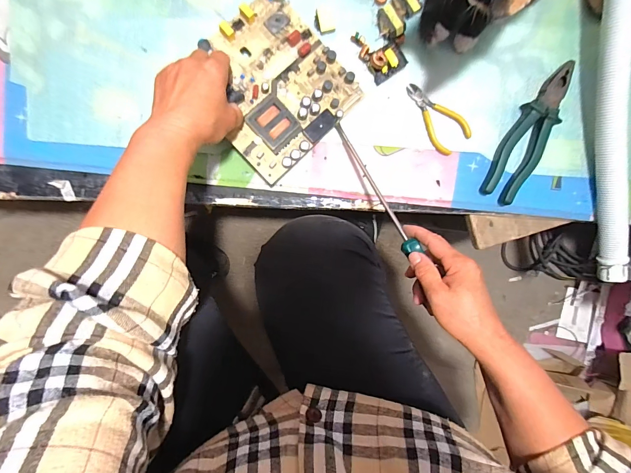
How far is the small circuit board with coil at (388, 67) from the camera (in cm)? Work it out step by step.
Edges: (370, 72), (403, 52)
Physical size across the line of sight ~ 5.0 cm
Size in pixels = sqrt((403 - 370)**2 + (72 - 52)**2) = 39 px
Focal length ~ 330 px
Distance from the camera = focal length * physical size / size in pixels = 330 * 5.0 / 39 = 42.3 cm
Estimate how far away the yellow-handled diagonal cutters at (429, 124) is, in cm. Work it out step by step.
Edges: (406, 89), (451, 152)
Physical size across the line of sight ~ 10.7 cm
Size in pixels = sqrt((451 - 406)**2 + (152 - 89)**2) = 77 px
Distance from the camera = focal length * physical size / size in pixels = 330 * 10.7 / 77 = 45.9 cm
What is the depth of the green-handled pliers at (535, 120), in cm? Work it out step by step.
Edges: (575, 62), (497, 201)
Physical size across the line of sight ~ 21.6 cm
Size in pixels = sqrt((575 - 497)**2 + (201 - 62)**2) = 159 px
Distance from the camera = focal length * physical size / size in pixels = 330 * 21.6 / 159 = 44.8 cm
